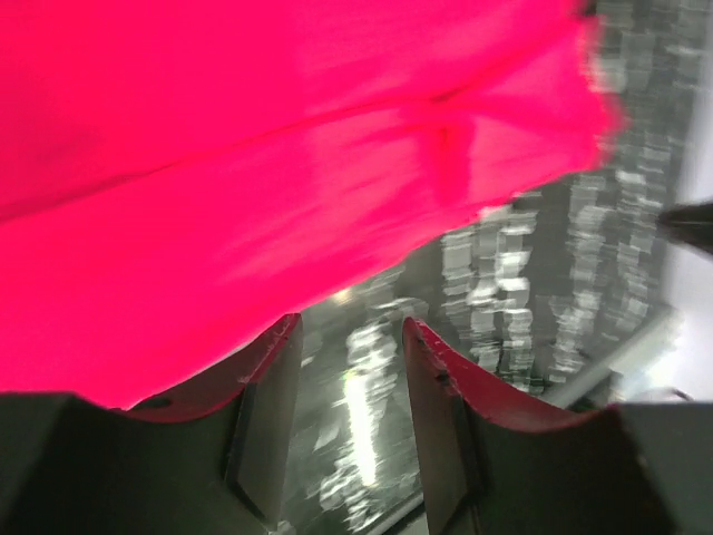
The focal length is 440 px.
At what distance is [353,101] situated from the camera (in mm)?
258

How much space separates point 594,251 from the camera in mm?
511

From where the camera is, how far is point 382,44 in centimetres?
26.0

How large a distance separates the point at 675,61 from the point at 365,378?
516 mm

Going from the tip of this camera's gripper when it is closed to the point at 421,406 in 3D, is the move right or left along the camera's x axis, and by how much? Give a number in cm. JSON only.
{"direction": "right", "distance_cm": 2.0}

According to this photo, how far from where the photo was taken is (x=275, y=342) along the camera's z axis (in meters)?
0.115

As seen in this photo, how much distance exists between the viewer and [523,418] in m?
0.066

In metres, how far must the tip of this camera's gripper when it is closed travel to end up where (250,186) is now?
0.123

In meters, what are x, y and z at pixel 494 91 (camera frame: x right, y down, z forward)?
(0.097, -0.128, 0.307)

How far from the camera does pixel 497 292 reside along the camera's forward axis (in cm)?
41.4

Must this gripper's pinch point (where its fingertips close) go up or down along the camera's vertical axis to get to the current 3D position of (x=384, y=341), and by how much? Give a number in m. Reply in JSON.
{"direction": "down", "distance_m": 0.036}

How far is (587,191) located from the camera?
1.518 feet

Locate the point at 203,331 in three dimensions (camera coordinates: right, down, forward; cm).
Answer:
(-8.7, 3.4, 24.3)

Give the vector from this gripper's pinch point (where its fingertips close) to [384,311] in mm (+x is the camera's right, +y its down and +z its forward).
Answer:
(22, 11, 183)

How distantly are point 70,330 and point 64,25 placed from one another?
13.3cm

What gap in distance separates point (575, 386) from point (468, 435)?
591mm

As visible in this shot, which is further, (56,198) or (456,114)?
(456,114)

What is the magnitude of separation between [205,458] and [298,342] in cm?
8.7

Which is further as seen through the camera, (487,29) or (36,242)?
(487,29)

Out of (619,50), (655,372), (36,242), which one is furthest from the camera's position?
(655,372)

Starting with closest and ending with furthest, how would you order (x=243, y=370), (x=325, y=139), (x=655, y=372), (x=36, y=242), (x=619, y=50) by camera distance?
(x=243, y=370) < (x=36, y=242) < (x=325, y=139) < (x=619, y=50) < (x=655, y=372)

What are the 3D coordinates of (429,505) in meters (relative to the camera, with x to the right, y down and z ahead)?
(0.018, 0.060, 0.110)

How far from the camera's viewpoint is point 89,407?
0.041m

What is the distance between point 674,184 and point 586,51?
1.048 feet

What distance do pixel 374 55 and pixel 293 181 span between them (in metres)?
0.091

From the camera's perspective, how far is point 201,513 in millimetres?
66

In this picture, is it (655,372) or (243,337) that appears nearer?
(243,337)
